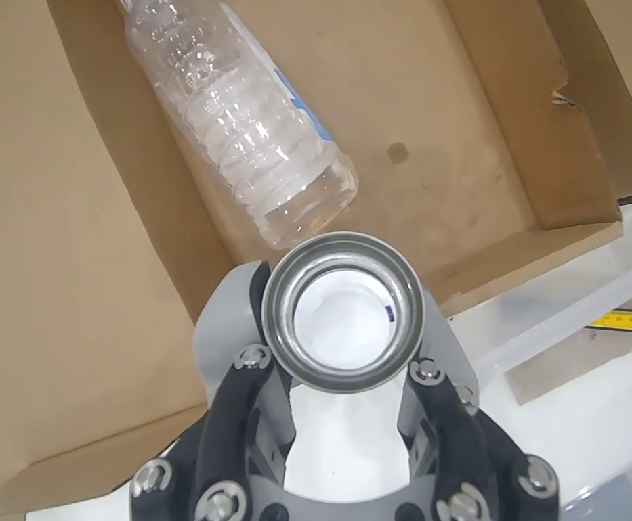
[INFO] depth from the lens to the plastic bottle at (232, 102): 0.169 m
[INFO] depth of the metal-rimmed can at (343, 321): 0.101 m
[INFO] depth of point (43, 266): 0.192 m
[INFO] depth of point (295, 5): 0.225 m
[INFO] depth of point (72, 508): 0.239 m
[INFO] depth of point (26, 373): 0.208 m
